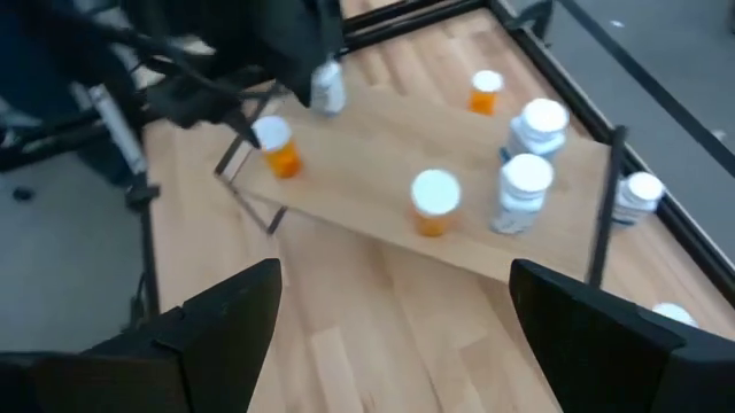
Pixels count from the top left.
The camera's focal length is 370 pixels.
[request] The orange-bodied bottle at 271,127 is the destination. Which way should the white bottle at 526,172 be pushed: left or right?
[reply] left
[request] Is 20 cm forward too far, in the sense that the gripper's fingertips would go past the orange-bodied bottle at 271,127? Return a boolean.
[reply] false
